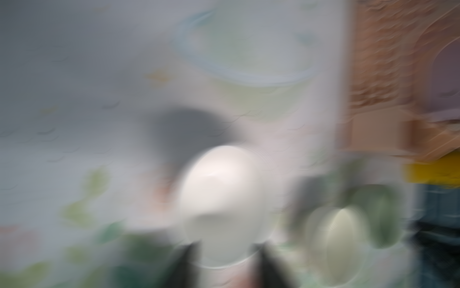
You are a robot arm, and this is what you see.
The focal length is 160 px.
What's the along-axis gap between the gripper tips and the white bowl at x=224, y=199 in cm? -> 11.1
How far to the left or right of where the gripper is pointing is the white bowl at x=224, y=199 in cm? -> left: 0.1
